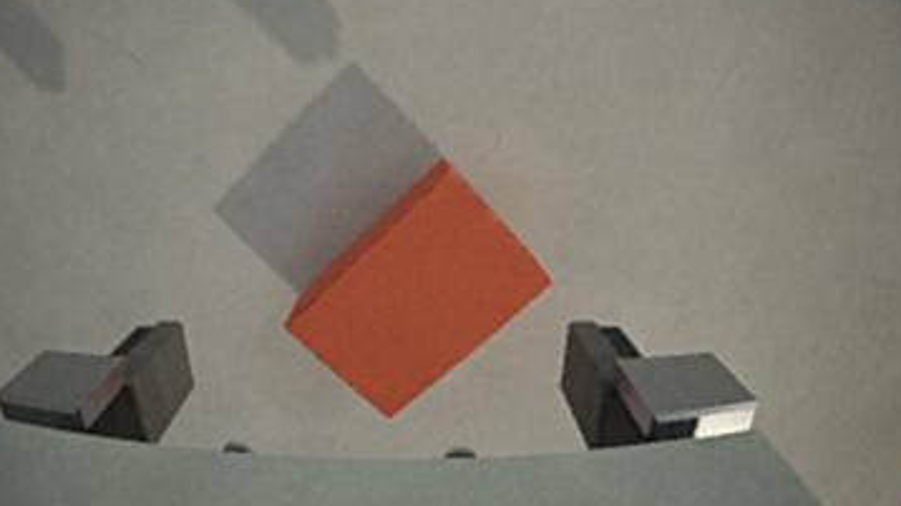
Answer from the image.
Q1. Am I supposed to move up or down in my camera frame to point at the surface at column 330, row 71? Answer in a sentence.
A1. In the wrist camera image, pointing straight at the surface at column 330, row 71 requires the gripper to move up.

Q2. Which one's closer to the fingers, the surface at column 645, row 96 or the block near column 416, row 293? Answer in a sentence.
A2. Among the surface at column 645, row 96 and the block near column 416, row 293, the end effector's fingertips are closer to the block near column 416, row 293.

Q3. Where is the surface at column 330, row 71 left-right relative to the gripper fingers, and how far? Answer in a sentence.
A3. The TCP must translate sideways to align with the surface at column 330, row 71, by 19 mm left.

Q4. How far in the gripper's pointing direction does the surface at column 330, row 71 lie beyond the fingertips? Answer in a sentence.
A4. Along where the gripper points, the separation between its tips and the surface at column 330, row 71 is 79 mm.

